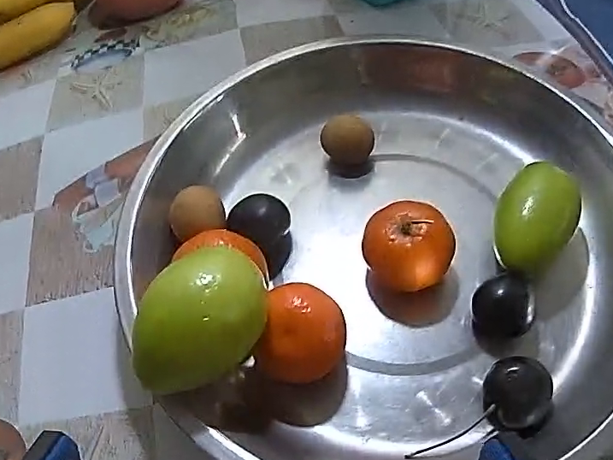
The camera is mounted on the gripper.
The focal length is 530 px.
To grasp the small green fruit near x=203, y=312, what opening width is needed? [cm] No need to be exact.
About 5 centimeters.
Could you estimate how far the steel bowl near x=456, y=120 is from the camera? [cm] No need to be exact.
Roughly 26 centimeters.
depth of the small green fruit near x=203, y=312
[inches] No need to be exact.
The camera is 6 inches from the small green fruit near x=203, y=312.
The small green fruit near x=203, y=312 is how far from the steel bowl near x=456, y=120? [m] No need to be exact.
Straight line: 0.18 meters.
